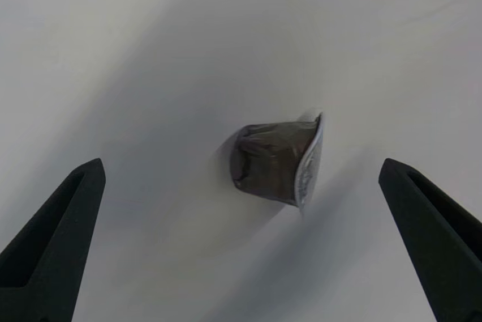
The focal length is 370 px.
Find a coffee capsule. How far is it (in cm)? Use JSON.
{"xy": [274, 160], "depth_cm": 11.3}
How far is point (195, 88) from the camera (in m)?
0.129
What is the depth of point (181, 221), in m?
0.150
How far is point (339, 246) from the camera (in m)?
0.161
